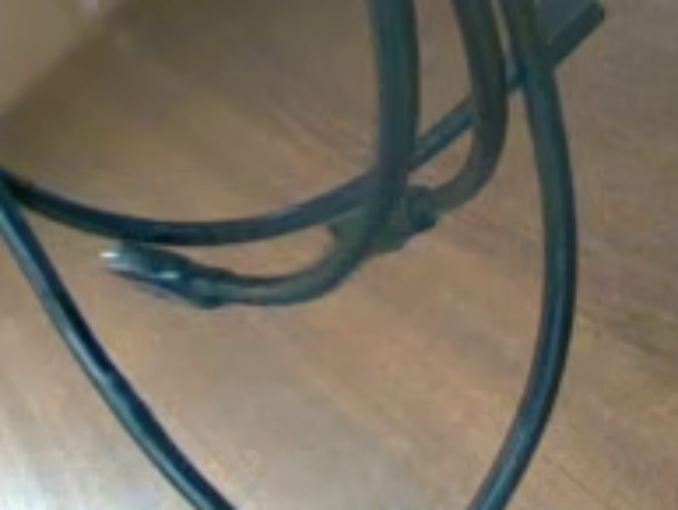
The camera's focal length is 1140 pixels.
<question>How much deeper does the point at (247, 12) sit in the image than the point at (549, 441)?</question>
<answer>It's 382 mm deeper.</answer>
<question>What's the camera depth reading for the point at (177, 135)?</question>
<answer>Approximately 809 mm.</answer>
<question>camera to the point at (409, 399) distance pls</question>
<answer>Estimated at 539 mm.</answer>
